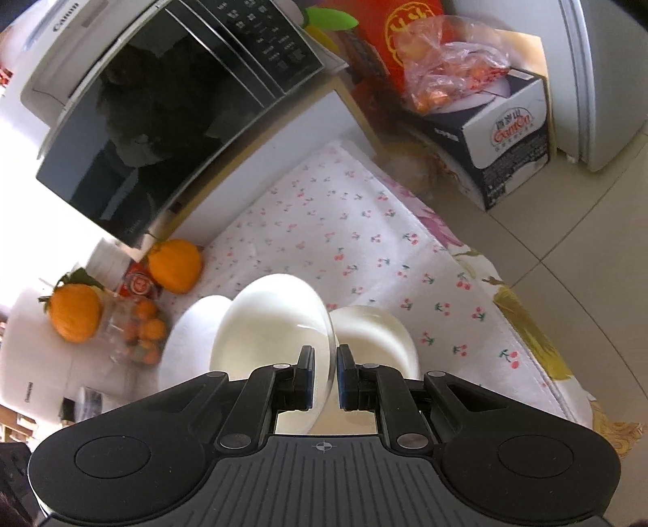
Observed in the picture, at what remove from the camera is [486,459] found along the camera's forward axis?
47mm

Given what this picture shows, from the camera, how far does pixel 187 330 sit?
1.226 feet

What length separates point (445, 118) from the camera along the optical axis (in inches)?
18.09

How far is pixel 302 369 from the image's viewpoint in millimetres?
102

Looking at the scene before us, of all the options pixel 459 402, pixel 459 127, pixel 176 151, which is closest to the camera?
pixel 459 402

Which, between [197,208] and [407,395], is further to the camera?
[197,208]

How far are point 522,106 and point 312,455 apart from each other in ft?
2.06

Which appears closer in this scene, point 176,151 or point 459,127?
point 176,151

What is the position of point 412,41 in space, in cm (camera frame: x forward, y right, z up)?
(41.5, 16.2, 44.1)

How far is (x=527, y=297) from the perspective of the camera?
18.27 inches

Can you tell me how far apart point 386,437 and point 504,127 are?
584 millimetres

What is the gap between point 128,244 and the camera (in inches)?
17.17

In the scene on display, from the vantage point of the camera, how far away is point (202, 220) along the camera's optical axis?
0.51 metres

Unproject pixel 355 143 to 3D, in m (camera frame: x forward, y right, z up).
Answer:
(0.512, 0.057, 0.249)

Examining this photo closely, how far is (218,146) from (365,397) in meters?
0.42

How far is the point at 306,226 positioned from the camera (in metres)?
0.40

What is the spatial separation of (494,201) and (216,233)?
575mm

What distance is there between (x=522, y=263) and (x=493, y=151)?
0.725ft

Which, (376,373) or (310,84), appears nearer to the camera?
(376,373)

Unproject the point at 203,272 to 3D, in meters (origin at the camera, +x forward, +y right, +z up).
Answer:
(0.488, -0.208, 0.012)

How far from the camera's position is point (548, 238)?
0.48 metres

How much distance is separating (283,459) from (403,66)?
66.8cm

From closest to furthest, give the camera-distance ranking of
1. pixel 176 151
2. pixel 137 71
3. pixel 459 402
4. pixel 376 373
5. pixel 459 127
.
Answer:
pixel 459 402 < pixel 376 373 < pixel 137 71 < pixel 176 151 < pixel 459 127
